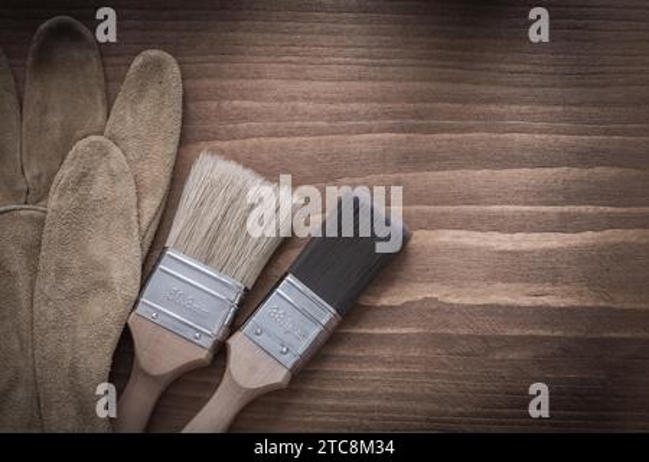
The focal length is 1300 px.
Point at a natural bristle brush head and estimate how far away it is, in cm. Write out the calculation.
Location: (224, 218)
Edges: (204, 152), (248, 288)
Size in the image = √((248 − 204)² + (288 − 152)²) = 143 px
Physical size ≈ 7.9 cm
Depth = focal length × physical size / size in the image = 1300 × 7.9 / 143 = 71.8 cm
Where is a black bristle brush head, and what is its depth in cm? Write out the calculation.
Location: (346, 256)
Edges: (315, 292), (381, 214)
Size in the image = √((381 − 315)² + (292 − 214)²) = 102 px
Physical size ≈ 5.6 cm
Depth = focal length × physical size / size in the image = 1300 × 5.6 / 102 = 71.4 cm
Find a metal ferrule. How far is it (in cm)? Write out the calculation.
Location: (191, 299)
Edges: (149, 279), (232, 318)
Size in the image = √((232 − 149)² + (318 − 279)²) = 92 px
Physical size ≈ 5.1 cm
Depth = focal length × physical size / size in the image = 1300 × 5.1 / 92 = 72.1 cm
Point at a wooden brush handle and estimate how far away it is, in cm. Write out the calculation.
Location: (153, 371)
Edges: (121, 432), (173, 334)
Size in the image = √((173 − 121)² + (432 − 334)²) = 111 px
Physical size ≈ 6.1 cm
Depth = focal length × physical size / size in the image = 1300 × 6.1 / 111 = 71.4 cm
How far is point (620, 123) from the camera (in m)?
0.743
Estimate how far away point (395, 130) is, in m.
0.739
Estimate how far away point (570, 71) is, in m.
0.744
